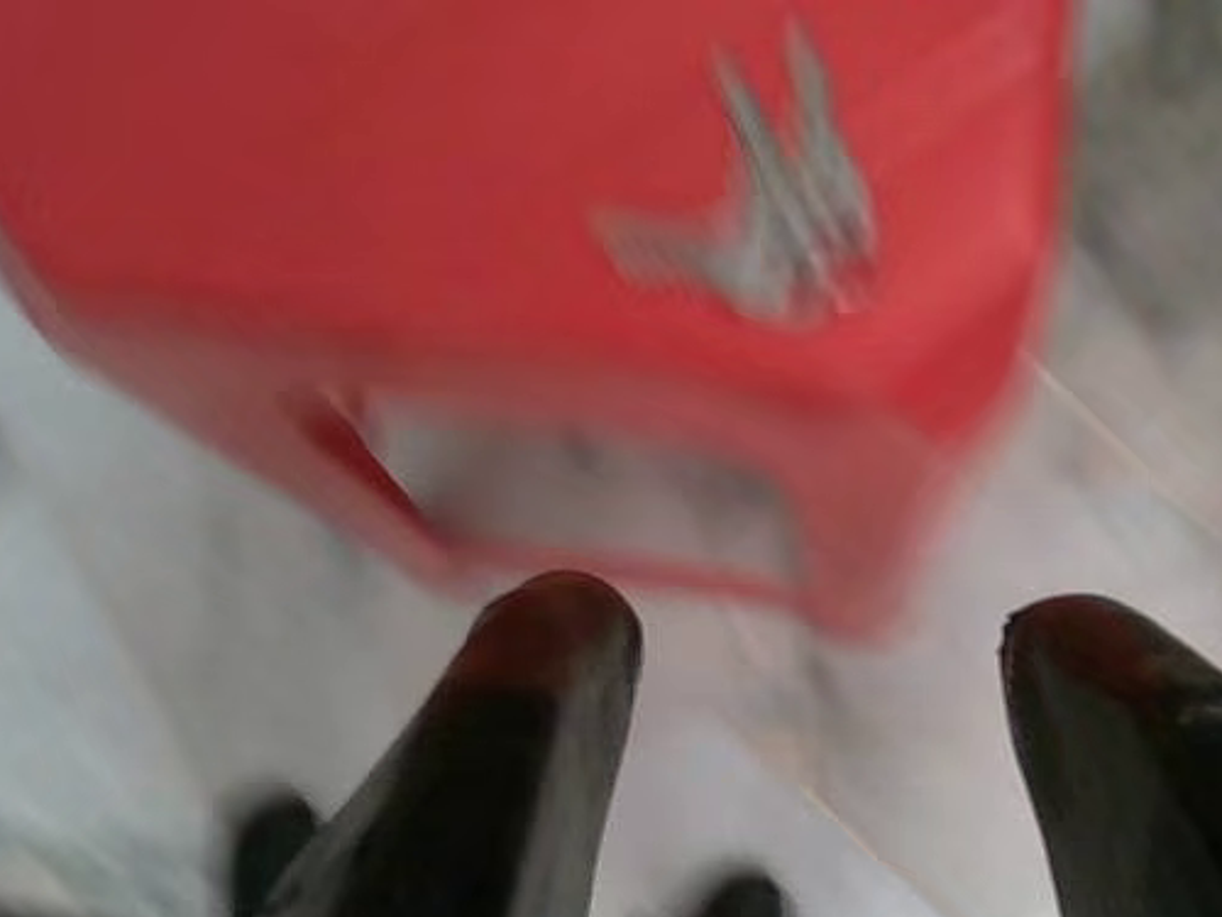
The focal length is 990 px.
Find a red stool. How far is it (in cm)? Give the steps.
Location: (296, 218)
Edge pixels: (35, 316), (1037, 316)
Size in the image = 1037 - 35 = 1002 px
Physical size ~ 25.3 cm
Depth = focal length * physical size / size in the image = 990 * 25.3 / 1002 = 25.0 cm
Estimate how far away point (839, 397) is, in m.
0.23
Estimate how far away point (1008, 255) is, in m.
0.23
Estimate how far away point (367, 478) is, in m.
0.41
